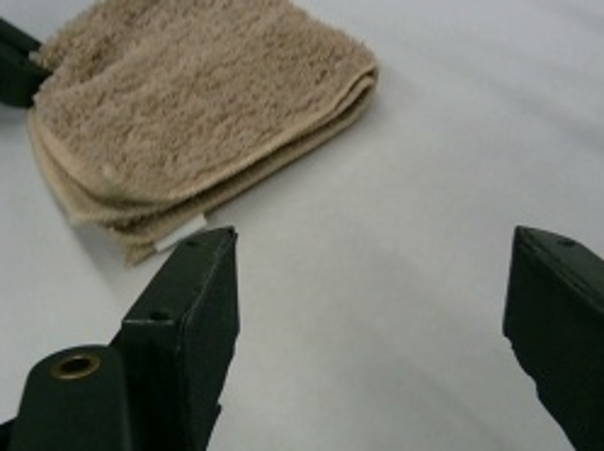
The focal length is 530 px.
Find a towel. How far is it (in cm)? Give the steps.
Position in the image: (204, 83)
Edge pixels: (46, 178), (305, 11)
Apparent span = sqrt((305 - 46)^2 + (178 - 11)^2) = 308 px
True span ≈ 13.0 cm
Depth = focal length * true span / apparent span = 530 * 13.0 / 308 = 22.4 cm
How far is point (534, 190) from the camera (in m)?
0.189
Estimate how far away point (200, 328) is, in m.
0.078
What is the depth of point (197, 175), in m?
0.196
